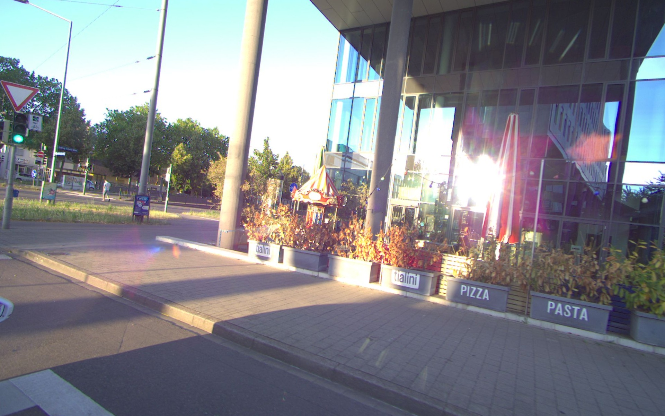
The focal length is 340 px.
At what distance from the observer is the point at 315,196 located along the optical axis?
32.1 ft

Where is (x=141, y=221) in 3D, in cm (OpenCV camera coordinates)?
(-865, 15, 1537)

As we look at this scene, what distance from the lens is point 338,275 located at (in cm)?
715

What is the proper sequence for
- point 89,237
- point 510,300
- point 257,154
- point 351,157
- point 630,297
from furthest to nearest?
1. point 257,154
2. point 351,157
3. point 89,237
4. point 510,300
5. point 630,297

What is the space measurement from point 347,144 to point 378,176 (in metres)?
7.27

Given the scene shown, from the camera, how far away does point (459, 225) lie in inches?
648

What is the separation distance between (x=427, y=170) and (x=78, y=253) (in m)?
12.8

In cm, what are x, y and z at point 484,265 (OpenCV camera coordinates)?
(265, 81, 600)

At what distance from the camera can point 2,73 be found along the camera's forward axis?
52.2 m

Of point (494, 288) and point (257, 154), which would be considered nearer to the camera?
point (494, 288)

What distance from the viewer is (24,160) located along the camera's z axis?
71446 millimetres

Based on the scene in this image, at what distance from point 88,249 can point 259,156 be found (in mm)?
22376

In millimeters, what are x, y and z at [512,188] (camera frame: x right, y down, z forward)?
(4703, -723, 8990)

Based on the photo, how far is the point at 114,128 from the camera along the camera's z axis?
5952 centimetres

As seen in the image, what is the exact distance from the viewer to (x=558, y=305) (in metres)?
5.23

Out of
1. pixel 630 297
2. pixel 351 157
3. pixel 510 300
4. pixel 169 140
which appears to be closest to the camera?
pixel 630 297

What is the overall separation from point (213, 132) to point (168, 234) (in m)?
67.8

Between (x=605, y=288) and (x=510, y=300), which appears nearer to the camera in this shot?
(x=605, y=288)

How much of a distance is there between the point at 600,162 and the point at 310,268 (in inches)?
445

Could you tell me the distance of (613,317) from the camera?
209 inches

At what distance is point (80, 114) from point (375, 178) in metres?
54.5

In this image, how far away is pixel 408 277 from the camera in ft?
21.0

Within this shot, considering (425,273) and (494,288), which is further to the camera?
(425,273)
